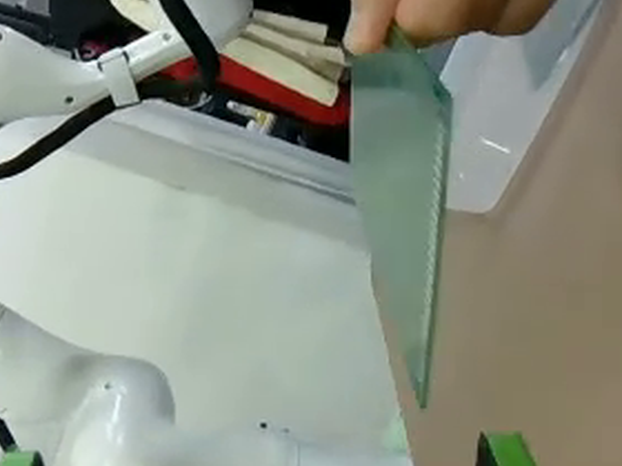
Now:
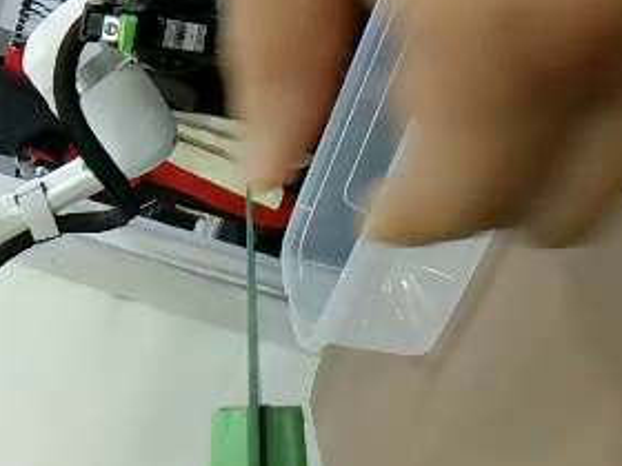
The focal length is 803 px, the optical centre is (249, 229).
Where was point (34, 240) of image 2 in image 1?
[115, 106]
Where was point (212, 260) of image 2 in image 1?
[264, 156]
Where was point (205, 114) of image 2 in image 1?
[262, 10]
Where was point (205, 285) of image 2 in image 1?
[258, 179]
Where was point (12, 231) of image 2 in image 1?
[94, 97]
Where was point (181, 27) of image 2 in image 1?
out of view
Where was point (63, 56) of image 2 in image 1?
out of view
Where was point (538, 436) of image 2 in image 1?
[596, 272]
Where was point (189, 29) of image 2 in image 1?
out of view
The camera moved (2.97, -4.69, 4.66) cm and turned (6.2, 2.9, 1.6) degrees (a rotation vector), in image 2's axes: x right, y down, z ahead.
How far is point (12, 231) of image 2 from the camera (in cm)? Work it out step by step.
Match in image 1: (94, 97)
Lens distortion: too large to triangulate
Depth by eye ~ 74.4 cm
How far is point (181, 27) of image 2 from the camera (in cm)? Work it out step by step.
Match in image 1: out of view, so can't triangulate
Depth by eye ~ 56.4 cm
